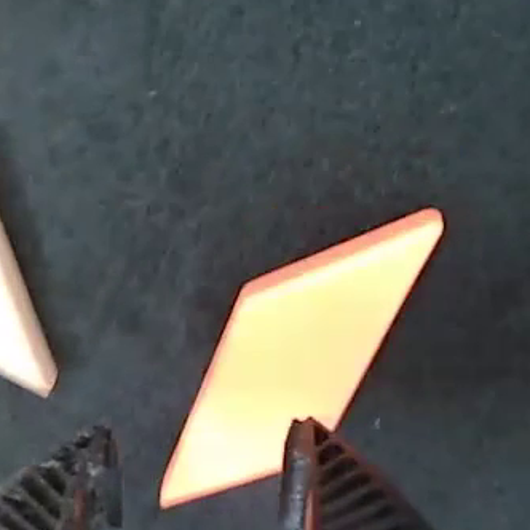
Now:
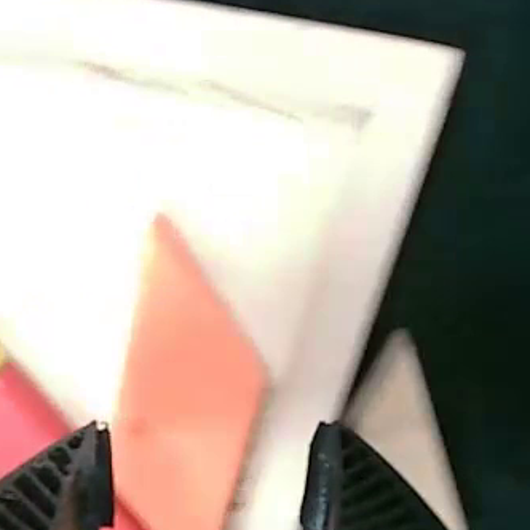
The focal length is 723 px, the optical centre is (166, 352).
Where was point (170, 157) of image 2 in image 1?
out of view
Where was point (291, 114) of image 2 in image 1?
out of view
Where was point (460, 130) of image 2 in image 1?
out of view
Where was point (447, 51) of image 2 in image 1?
out of view
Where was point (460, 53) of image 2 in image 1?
out of view
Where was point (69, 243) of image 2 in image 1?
out of view
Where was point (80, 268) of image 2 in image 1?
out of view
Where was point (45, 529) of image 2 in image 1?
on the gripper
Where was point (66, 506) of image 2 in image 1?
on the gripper
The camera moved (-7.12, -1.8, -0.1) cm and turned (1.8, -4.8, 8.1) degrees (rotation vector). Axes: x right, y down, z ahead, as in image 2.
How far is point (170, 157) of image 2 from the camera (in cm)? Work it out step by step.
In image 1: out of view, so can't triangulate
Estimated depth ≈ 11.8 cm
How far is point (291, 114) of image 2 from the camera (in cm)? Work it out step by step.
In image 1: out of view, so can't triangulate
Estimated depth ≈ 11.3 cm
